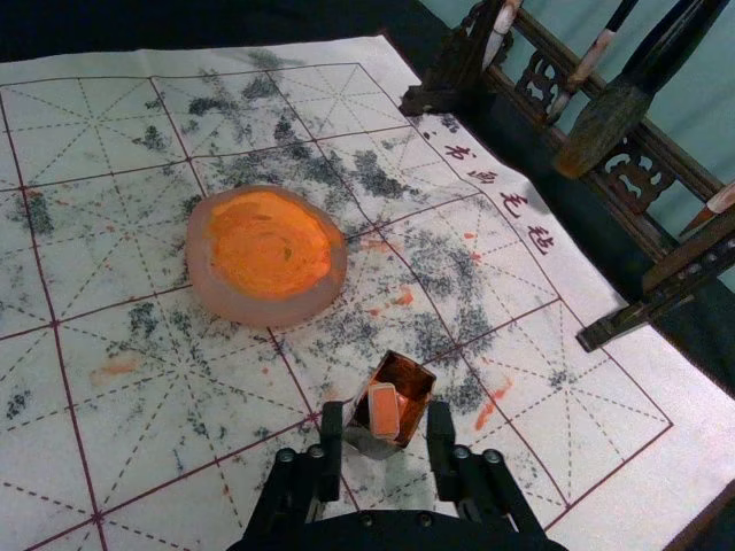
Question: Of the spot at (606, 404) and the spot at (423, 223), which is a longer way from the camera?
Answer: The spot at (423, 223).

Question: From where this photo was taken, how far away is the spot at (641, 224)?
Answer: About 29.4cm.

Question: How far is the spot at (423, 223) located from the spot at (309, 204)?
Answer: About 8.3cm.

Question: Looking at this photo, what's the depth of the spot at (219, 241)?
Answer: About 26.3cm.

